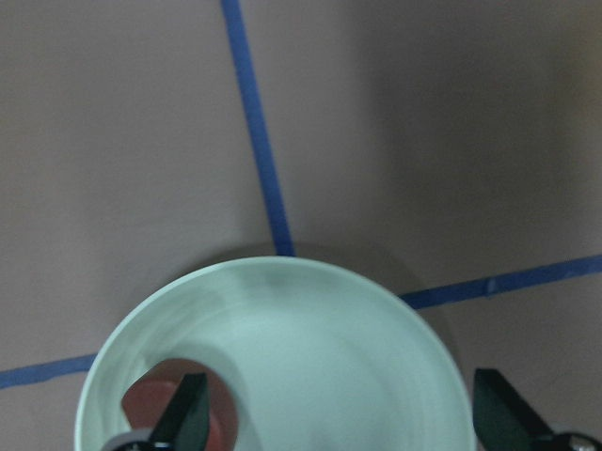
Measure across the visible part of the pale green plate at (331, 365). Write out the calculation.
Physical size ≈ 17.0 cm
Edge pixels: (99, 354), (448, 354)
Apparent size = 448 − 99 = 349 px
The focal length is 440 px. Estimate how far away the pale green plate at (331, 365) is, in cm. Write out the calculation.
Distance = focal length × physical size / apparent size = 440 × 17.0 / 349 = 21.4 cm
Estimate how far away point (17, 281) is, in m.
0.237
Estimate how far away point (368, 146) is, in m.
0.237
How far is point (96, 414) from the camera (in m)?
0.217
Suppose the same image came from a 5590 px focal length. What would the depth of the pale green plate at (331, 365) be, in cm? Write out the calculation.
Distance = focal length × physical size / apparent size = 5590 × 17.0 / 349 = 272.3 cm
